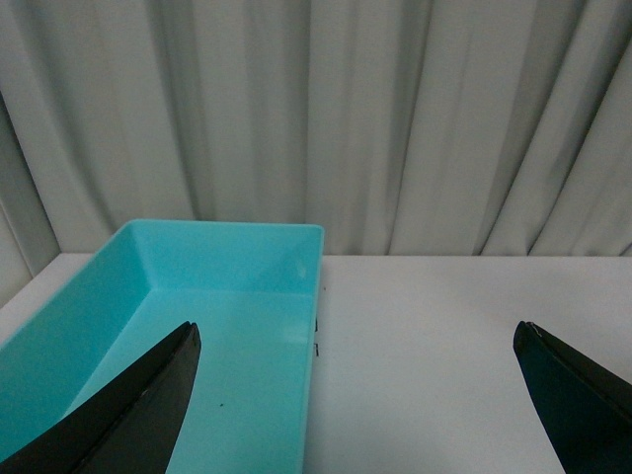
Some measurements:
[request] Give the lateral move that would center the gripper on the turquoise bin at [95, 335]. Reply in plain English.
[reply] 24.0 cm left to line up with the turquoise bin at [95, 335].
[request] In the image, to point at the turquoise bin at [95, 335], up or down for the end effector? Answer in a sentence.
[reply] Go down to aim at the turquoise bin at [95, 335].
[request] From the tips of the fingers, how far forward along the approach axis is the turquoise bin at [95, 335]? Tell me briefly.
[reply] The turquoise bin at [95, 335]: 23.1 cm.
